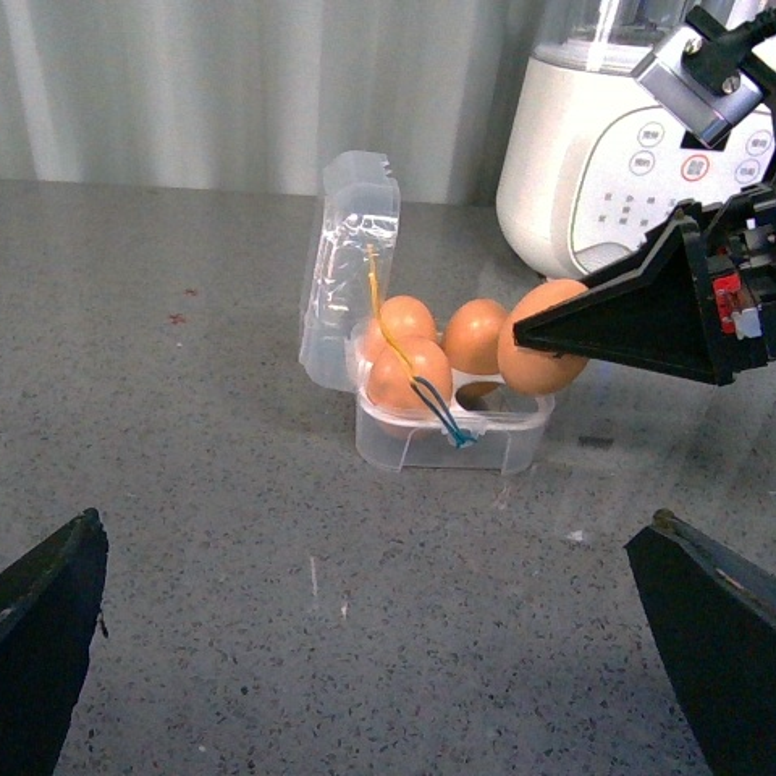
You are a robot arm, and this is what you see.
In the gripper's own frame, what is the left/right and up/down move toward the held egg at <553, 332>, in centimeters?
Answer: right by 9.7cm and down by 4.6cm
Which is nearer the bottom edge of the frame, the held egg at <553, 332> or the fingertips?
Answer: the fingertips
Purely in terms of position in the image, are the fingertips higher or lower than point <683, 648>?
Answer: higher
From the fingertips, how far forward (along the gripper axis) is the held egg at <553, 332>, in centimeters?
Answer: 17.9cm
